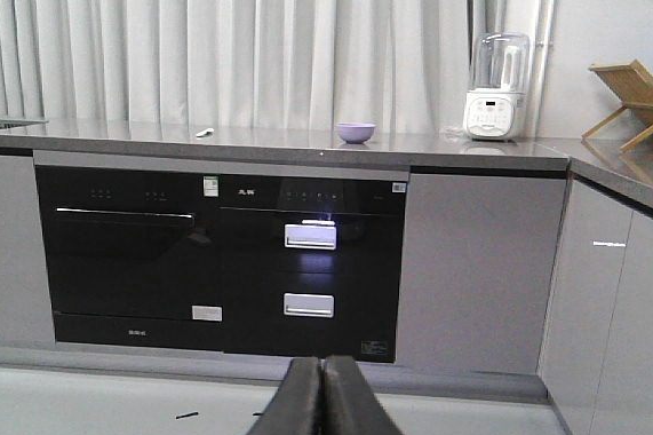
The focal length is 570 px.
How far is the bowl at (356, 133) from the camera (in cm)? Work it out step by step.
Physical span ≈ 11.3 cm
Edge pixels: (337, 133), (373, 133)
Span in pixels = 373 − 337 = 36 px
Distance from the camera = focal length × physical span ÷ span in pixels = 570 × 11.3 ÷ 36 = 178.9 cm
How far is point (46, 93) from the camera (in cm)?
235.0
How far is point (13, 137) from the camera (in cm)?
175.6
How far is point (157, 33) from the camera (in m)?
2.241
